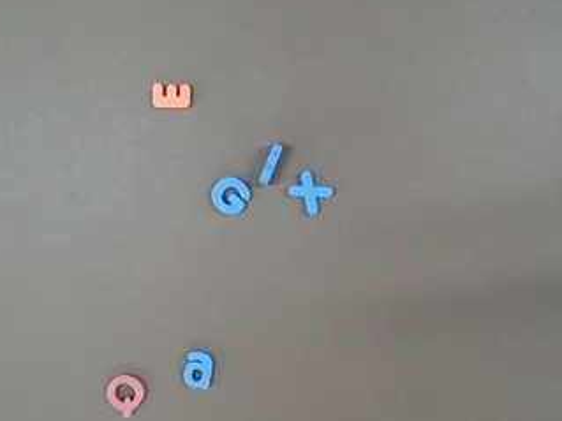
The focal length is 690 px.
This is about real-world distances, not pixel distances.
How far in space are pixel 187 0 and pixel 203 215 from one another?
0.185m

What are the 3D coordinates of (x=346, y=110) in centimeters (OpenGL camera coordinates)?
(5.7, 8.7, -59.9)

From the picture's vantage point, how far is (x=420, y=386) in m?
0.610

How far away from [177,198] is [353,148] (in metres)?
0.160

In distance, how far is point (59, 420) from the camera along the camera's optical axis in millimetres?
611

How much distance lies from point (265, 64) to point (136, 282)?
22.2cm

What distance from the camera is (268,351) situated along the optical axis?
608mm

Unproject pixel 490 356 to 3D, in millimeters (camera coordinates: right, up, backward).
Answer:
(190, -132, -609)

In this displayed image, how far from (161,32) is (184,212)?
0.156 metres

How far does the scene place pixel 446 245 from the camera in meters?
0.604

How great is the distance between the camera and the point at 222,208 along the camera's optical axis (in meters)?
0.597

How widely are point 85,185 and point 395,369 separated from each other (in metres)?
0.320

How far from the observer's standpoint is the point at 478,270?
605 millimetres

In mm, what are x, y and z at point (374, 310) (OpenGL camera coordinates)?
(83, -90, -607)

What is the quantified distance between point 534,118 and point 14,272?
0.478 meters

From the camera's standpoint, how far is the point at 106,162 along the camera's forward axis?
60.0 cm

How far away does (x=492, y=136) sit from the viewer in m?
0.600

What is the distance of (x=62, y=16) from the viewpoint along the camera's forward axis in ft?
1.950
